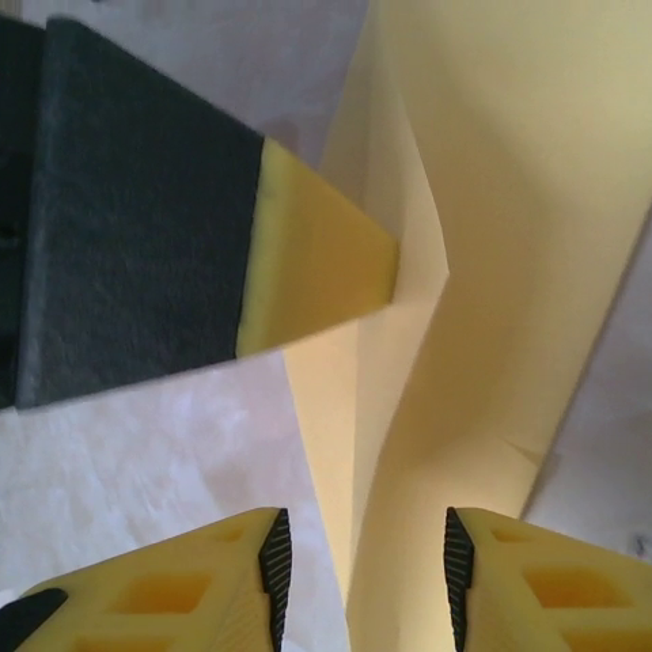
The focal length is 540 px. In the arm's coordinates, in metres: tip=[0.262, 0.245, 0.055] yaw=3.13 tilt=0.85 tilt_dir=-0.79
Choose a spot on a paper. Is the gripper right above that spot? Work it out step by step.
Paper: pixel (505, 132)
Going straight down, the gripper lands at: (486, 494)
Offset right in the image ≈ 0.010 m
Offset up in the image ≈ 0.087 m
Image right, in the arm's axes = (cos(yaw), sin(yaw)) = (cos(3.13), sin(3.13)) = (-1.000, 0.012)
Image up, in the arm's axes = (-sin(yaw), cos(yaw)) = (-0.012, -1.000)
Move = offset right × image right + offset up × image up = 0.010 × (-1.000, 0.012) + 0.087 × (-0.012, -1.000) = (-0.011, -0.087) m
Target = tip + move = (0.262, 0.245) + (-0.011, -0.087) = (0.251, 0.158) m
Distance to move = √((-0.011)² + (-0.087)²) = 0.088 m
Lined up (within 0.02 m)? 0.088 ≥ 0.02, so no
